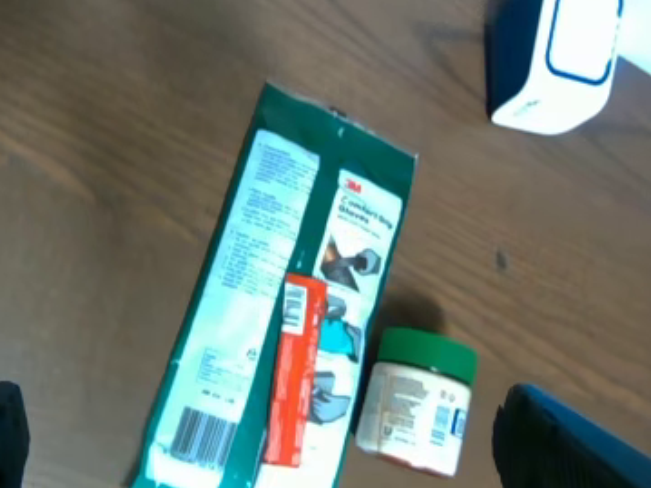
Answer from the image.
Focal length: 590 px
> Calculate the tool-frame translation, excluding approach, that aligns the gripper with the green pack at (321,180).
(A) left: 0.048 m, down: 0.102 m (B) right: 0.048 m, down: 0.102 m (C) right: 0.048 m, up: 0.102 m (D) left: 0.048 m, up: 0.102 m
(B)
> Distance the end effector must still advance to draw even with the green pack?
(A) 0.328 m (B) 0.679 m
(A)
